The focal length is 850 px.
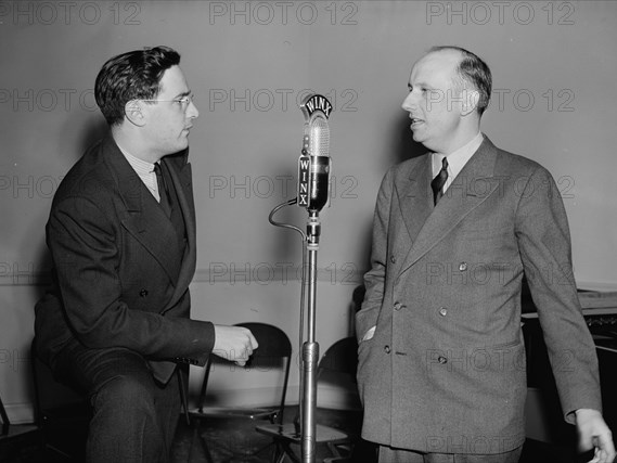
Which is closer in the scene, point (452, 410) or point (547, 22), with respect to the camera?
point (452, 410)

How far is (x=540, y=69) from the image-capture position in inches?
212

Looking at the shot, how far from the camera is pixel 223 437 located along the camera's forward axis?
538 centimetres

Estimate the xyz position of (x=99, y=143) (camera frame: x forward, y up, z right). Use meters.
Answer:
(3.13, 0.32, -0.77)

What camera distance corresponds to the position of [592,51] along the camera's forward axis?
208 inches

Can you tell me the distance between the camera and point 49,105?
5.39 m

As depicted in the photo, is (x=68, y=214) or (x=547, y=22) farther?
(x=547, y=22)

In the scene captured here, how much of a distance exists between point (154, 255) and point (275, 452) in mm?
2142

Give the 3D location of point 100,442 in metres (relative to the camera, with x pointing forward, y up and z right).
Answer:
(2.69, -0.67, -0.66)

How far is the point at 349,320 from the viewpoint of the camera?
5947 mm

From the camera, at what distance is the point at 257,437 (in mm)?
5429

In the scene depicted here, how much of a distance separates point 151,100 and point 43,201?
2.59 m

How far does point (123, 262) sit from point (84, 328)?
0.88 feet

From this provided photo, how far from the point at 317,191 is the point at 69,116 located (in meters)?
3.32

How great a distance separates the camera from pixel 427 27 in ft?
18.4

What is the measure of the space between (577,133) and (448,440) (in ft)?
10.4

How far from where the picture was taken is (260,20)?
19.1 feet

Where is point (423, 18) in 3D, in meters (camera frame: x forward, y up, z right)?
(5.63, 1.41, 0.76)

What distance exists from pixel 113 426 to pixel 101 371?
7.8 inches

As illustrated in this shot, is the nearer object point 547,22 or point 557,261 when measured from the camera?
point 557,261

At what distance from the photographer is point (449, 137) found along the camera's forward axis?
2828 millimetres
